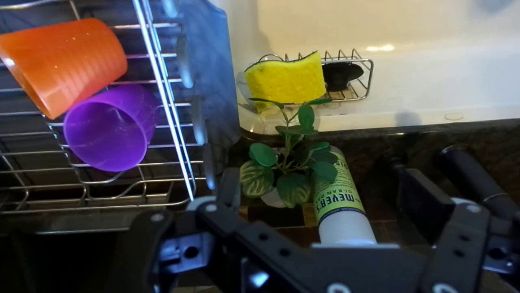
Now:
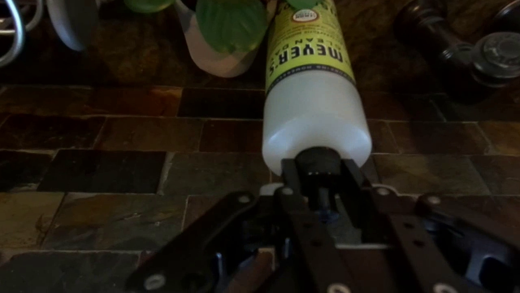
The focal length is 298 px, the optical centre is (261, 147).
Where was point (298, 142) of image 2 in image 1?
hidden
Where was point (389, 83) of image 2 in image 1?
[381, 193]
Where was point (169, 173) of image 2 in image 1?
hidden
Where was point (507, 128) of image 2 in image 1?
hidden
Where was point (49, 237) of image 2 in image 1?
out of view
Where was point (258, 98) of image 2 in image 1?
[297, 210]
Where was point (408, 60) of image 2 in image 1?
[390, 180]
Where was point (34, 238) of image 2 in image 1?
out of view
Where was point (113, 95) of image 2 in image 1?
hidden
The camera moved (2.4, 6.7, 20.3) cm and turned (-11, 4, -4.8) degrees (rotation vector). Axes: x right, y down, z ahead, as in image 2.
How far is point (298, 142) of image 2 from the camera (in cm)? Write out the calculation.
Same point in image 1: hidden, so can't triangulate
Depth by eye ≈ 16.3 cm
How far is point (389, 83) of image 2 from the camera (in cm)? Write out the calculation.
Same point in image 1: (381, 193)
Lens distortion: small
Corrected for the turn = (381, 193) rotated by (11, -4, 4.8) degrees = (354, 144)
Shift in y = 144 - 83 = 61 px
Pixels from centre = 144 - 147 = -3 px
Depth = (focal length * move down - pixels from centre * move ahead) / shift = (298 * 6.7 - (-3) * 20.3) / 61 = (1996.6 - (-60.9)) / 61 = 2057.5 / 61 = 33.7 cm
